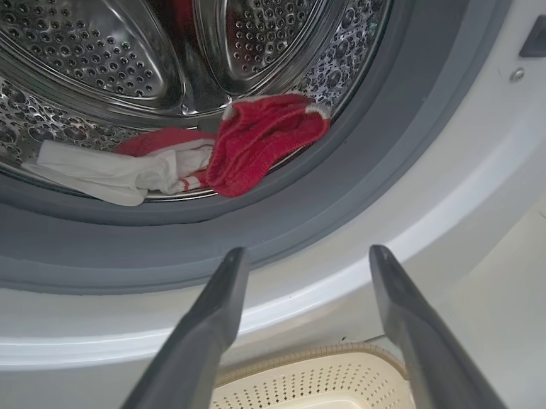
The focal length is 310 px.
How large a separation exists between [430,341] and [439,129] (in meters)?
0.128

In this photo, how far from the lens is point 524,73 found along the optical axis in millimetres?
147

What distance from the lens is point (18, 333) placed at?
19.3 cm

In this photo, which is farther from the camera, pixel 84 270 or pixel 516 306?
pixel 516 306

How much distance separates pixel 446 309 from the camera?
492 mm

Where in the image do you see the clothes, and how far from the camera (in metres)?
[254,136], 0.220 metres

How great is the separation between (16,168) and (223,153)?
12.5 centimetres

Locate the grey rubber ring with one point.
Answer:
[342,187]

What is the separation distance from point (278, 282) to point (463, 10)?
0.675 feet

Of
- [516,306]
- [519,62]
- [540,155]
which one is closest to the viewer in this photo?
[519,62]

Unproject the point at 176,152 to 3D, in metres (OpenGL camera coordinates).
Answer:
(-0.072, 0.039, -0.240)

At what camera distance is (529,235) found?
594mm

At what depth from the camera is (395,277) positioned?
3.32 inches

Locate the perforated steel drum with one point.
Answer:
[58,49]

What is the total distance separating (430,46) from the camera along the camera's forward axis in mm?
149

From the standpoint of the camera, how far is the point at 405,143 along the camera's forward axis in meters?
0.173

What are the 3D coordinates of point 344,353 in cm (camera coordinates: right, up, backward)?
(7.9, -16.5, -33.8)

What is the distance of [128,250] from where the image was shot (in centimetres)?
20.5

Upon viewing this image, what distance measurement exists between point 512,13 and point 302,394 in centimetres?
43.1

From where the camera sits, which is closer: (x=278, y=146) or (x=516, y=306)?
(x=278, y=146)
